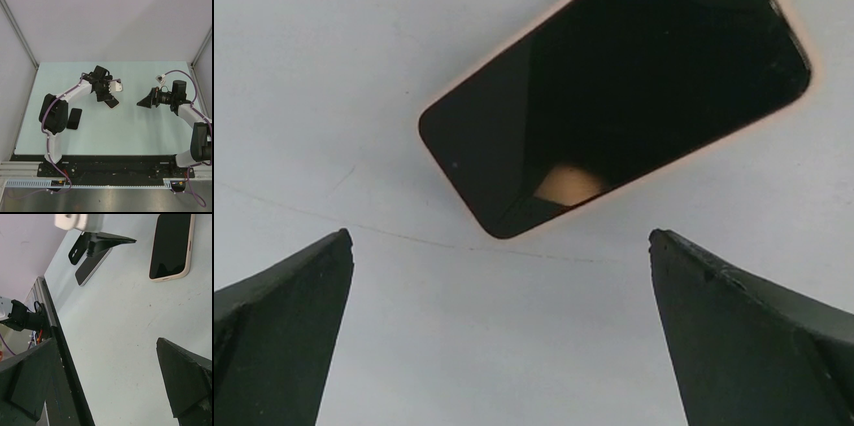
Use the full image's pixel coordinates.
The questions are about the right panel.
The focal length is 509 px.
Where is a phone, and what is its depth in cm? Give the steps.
Pixel: (613, 73)
Opposite edges: (560, 10), (663, 165)
Apparent size = sqrt((663 - 560)^2 + (165 - 10)^2) = 186 px
Real size ≈ 7.0 cm
Distance = focal length * real size / apparent size = 509 * 7.0 / 186 = 19.2 cm
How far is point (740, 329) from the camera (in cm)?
9.0
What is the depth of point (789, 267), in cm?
19.4
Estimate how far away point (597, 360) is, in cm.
24.7
